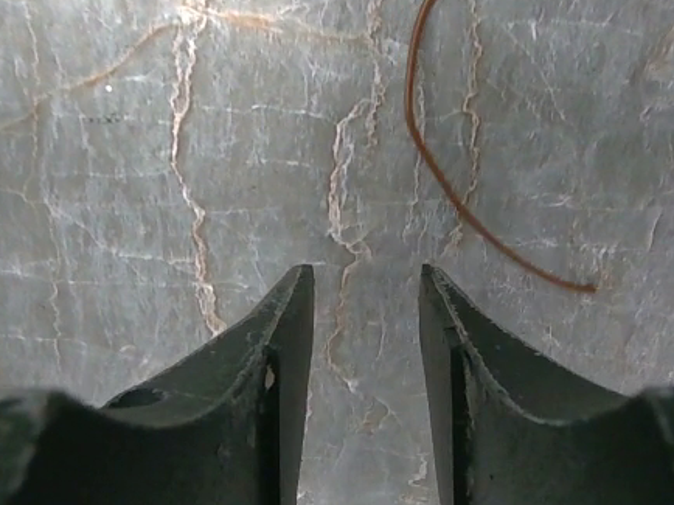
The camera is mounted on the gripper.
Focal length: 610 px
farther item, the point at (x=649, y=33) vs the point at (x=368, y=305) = the point at (x=368, y=305)
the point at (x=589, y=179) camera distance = 14.4cm
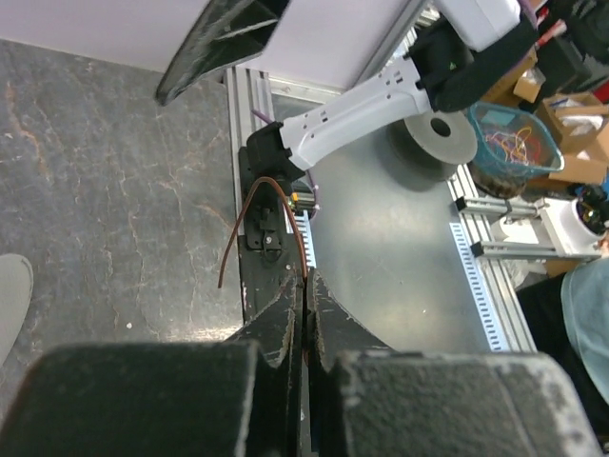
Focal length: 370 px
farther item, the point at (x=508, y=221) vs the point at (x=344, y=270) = the point at (x=508, y=221)
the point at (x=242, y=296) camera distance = 55.7cm
